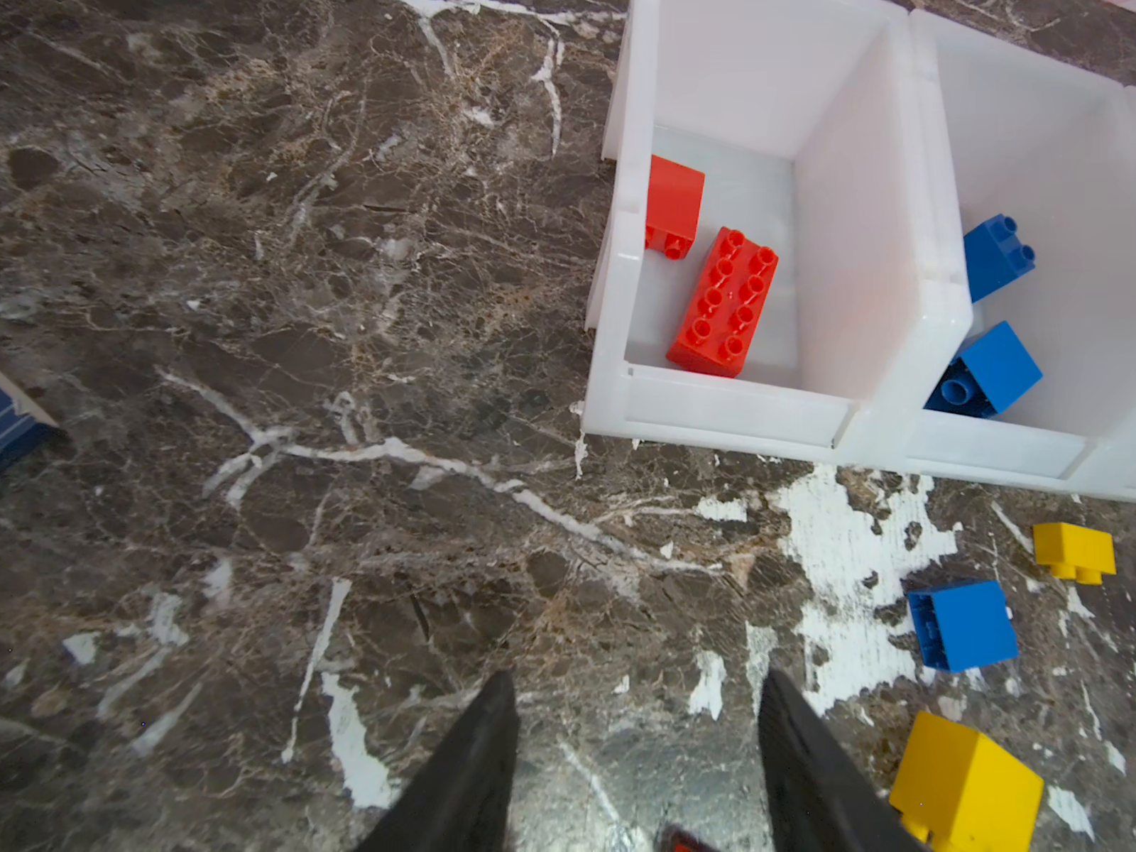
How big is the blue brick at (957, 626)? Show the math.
Real size: about 4.0 cm
Opposite edges: (918, 635), (1008, 616)
Size in the image = sqrt((1008 - 918)^2 + (635 - 616)^2) = 92 px
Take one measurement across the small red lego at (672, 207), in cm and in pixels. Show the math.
Real size: about 4.5 cm
Opposite edges: (665, 256), (679, 164)
Size in the image = sqrt((679 - 665)^2 + (256 - 164)^2) = 93 px
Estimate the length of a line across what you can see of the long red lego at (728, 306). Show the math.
Real size: about 3.1 cm
Opposite edges: (695, 293), (758, 319)
Size in the image = sqrt((758 - 695)^2 + (319 - 293)^2) = 68 px
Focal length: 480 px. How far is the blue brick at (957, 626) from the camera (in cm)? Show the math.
Depth = focal length * real size / size in the image = 480 * 4.0 / 92 = 20.9 cm
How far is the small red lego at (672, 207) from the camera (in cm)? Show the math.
Depth = focal length * real size / size in the image = 480 * 4.5 / 93 = 23.2 cm
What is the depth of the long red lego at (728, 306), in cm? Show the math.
Depth = focal length * real size / size in the image = 480 * 3.1 / 68 = 21.9 cm
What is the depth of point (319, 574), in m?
0.176
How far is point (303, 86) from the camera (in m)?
0.221
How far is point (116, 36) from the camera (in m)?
0.207
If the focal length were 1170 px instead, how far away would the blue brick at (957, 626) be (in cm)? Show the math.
Depth = focal length * real size / size in the image = 1170 * 4.0 / 92 = 50.9 cm
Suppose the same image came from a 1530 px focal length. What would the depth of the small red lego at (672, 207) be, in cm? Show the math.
Depth = focal length * real size / size in the image = 1530 * 4.5 / 93 = 74.0 cm
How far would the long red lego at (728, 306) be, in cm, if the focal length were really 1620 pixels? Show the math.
Depth = focal length * real size / size in the image = 1620 * 3.1 / 68 = 73.9 cm
